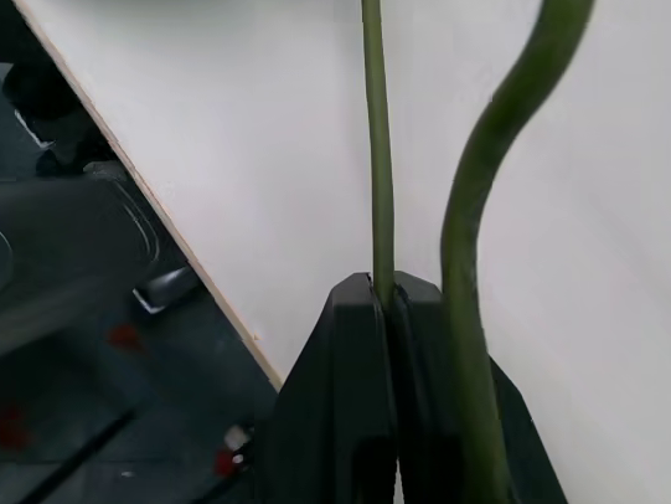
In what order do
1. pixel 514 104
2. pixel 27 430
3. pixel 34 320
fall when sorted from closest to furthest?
1. pixel 514 104
2. pixel 34 320
3. pixel 27 430

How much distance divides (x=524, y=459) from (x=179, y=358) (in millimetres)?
880

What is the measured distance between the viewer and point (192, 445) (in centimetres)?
88.4

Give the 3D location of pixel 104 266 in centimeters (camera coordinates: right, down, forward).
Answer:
(-14.6, 0.9, 30.5)

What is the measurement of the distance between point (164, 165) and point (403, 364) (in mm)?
93

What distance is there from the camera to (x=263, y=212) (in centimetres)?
13.5

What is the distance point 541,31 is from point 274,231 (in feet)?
0.313

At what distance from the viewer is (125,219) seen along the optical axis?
1.074 ft

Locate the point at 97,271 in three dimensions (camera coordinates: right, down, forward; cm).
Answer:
(-14.7, 1.2, 29.9)

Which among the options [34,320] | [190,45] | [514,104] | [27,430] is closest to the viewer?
[514,104]

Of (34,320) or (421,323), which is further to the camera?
(34,320)

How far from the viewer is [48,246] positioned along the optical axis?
0.268 meters

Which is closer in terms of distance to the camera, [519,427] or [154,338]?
[519,427]

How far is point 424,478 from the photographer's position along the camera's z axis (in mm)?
64

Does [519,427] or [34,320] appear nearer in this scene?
[519,427]

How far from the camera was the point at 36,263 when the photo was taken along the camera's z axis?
0.258 metres

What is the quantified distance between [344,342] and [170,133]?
9.1 cm

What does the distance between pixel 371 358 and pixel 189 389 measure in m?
0.884

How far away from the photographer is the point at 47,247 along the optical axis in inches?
10.51

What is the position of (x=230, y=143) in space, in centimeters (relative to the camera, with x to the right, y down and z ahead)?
(-3.0, -3.1, 13.6)

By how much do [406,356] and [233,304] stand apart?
0.233ft

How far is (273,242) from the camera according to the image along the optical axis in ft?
0.441

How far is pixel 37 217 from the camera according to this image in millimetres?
267
